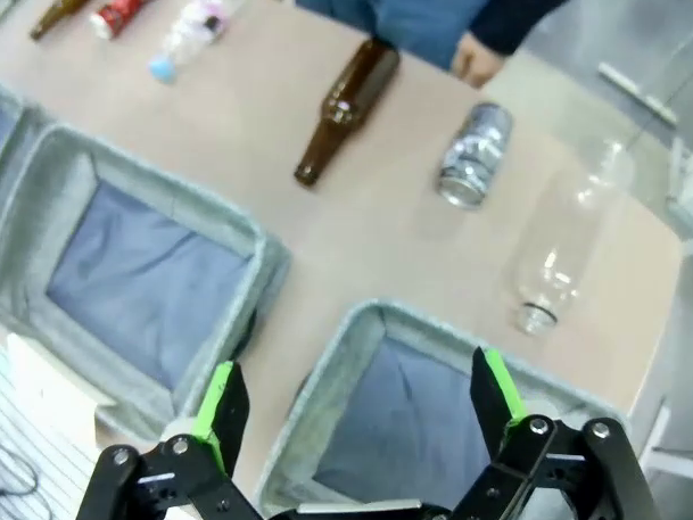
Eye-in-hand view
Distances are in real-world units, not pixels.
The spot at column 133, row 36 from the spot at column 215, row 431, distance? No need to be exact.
61 centimeters
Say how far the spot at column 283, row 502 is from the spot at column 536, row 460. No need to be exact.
33 centimeters
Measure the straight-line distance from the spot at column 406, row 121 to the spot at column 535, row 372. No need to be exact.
31 centimeters
